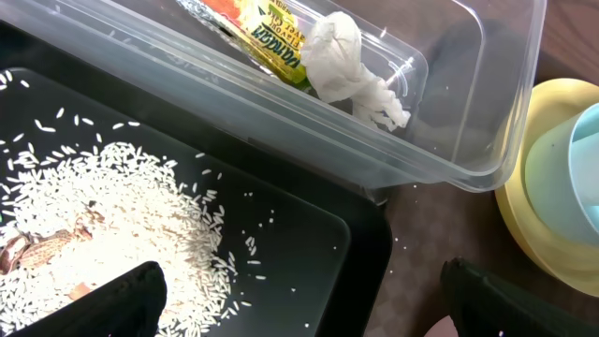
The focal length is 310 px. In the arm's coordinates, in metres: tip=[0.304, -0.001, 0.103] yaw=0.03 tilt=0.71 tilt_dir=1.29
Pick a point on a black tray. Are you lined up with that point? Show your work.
Black tray: at (325, 219)
Where the gripper would land if lowered straight down: (256, 253)
Gap right in the picture ~ 0.048 m
Gap up in the picture ~ 0.024 m
Picture right, in the arm's axes = (cos(yaw), sin(yaw)) = (cos(0.03), sin(0.03)) = (1.000, 0.030)
Picture up, in the arm's axes = (-sin(yaw), cos(yaw)) = (-0.030, 1.000)
Move = gap right * picture right + gap up * picture up = 0.048 * (1.000, 0.030) + 0.024 * (-0.030, 1.000) = (0.047, 0.025) m
New position = tip + move = (0.304, -0.001) + (0.047, 0.025) = (0.351, 0.024) m
Distance to move = sqrt(0.047**2 + 0.025**2) = 0.053 m
Lined up (within 0.02 m)? 0.053 >= 0.02, so no
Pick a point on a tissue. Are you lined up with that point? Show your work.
Tissue: at (340, 76)
Where the gripper would land if lowered straight down: (256, 253)
Gap right in the picture ~ 0.040 m
Gap up in the picture ~ 0.108 m
Picture right, in the arm's axes = (cos(yaw), sin(yaw)) = (cos(0.03), sin(0.03)) = (1.000, 0.030)
Picture up, in the arm's axes = (-sin(yaw), cos(yaw)) = (-0.030, 1.000)
Move = gap right * picture right + gap up * picture up = 0.040 * (1.000, 0.030) + 0.108 * (-0.030, 1.000) = (0.037, 0.109) m
New position = tip + move = (0.304, -0.001) + (0.037, 0.109) = (0.341, 0.108) m
Distance to move = sqrt(0.037**2 + 0.109**2) = 0.115 m
Lined up (within 0.02 m)? 0.115 >= 0.02, so no
